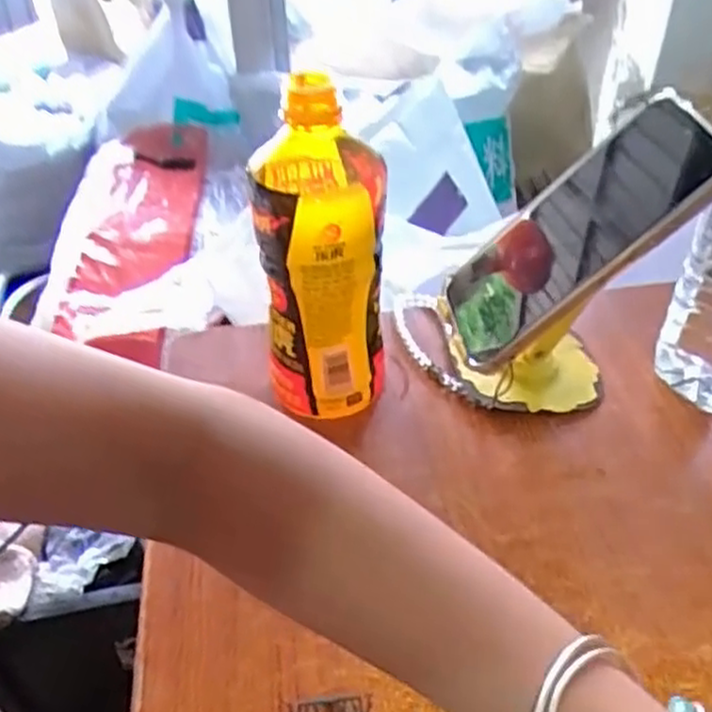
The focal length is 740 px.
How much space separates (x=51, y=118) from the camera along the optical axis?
123.0 centimetres

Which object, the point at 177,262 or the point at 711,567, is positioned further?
the point at 177,262

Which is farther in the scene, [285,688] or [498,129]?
[498,129]

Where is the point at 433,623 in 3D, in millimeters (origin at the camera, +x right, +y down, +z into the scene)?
(24, 81, 225)

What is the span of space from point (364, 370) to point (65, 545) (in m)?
0.465

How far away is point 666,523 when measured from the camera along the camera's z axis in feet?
1.252

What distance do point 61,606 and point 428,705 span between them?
1.575 feet

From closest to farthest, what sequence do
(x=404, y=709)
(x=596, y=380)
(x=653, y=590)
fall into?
1. (x=404, y=709)
2. (x=653, y=590)
3. (x=596, y=380)

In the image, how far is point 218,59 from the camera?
42.68 inches

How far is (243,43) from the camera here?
1.073m

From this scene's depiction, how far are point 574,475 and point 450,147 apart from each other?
0.553m

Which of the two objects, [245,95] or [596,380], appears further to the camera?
[245,95]

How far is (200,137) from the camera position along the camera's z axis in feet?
3.394

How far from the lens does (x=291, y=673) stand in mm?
329

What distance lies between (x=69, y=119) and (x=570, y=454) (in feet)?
3.632

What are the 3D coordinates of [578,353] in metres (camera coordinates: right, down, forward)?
(0.144, -0.002, 0.478)

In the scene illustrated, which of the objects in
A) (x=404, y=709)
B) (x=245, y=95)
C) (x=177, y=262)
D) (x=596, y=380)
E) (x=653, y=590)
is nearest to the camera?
(x=404, y=709)

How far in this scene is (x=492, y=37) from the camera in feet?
3.467

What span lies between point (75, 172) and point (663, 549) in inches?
42.29

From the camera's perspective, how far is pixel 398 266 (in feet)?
2.420

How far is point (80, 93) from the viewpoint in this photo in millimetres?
1248

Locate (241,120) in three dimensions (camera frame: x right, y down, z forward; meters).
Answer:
(-0.168, -0.346, 1.085)

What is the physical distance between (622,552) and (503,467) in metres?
0.076
